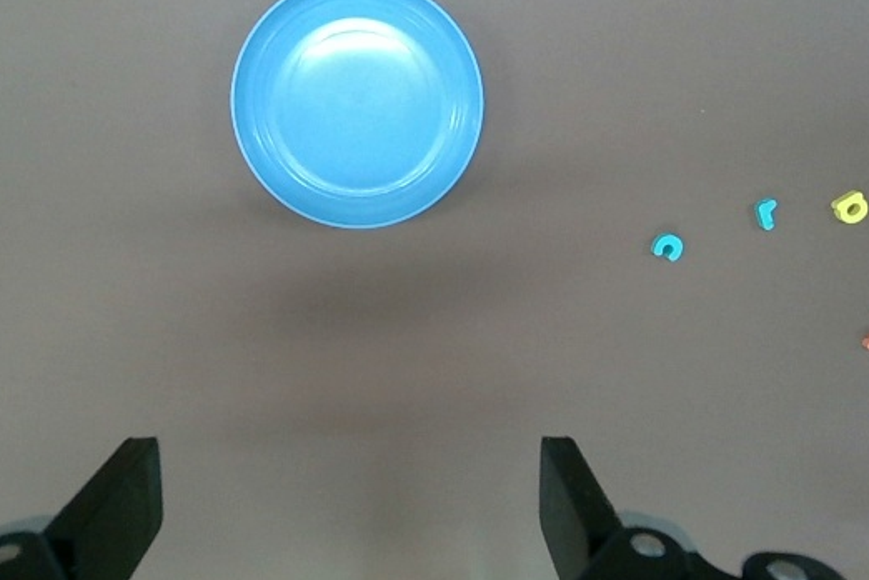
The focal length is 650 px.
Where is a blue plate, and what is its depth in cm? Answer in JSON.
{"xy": [355, 100], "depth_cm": 52.3}
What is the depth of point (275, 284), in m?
0.561
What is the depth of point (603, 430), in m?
0.604
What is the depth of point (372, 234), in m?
0.553
